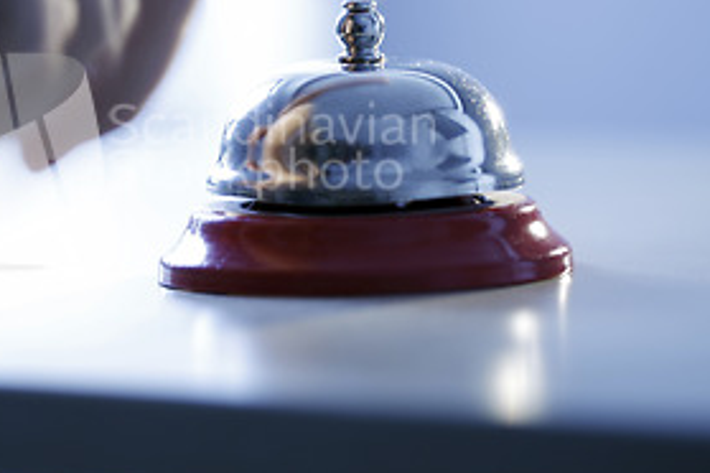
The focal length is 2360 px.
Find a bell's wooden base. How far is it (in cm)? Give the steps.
Pixel: (365, 250)
Edge pixels: (166, 255), (568, 245)
Size in pixels = √((568 − 166)² + (255 − 245)²) = 402 px
Real size ≈ 8.3 cm
Depth = focal length × real size / size in pixels = 2360 × 8.3 / 402 = 48.7 cm
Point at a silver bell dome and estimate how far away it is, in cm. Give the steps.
Pixel: (367, 133)
Edge pixels: (222, 141), (505, 123)
Size in pixels = √((505 − 222)² + (141 − 123)²) = 284 px
Real size ≈ 6.0 cm
Depth = focal length × real size / size in pixels = 2360 × 6.0 / 284 = 49.9 cm
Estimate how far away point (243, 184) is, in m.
0.51
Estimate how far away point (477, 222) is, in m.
0.49
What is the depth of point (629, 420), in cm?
36.6
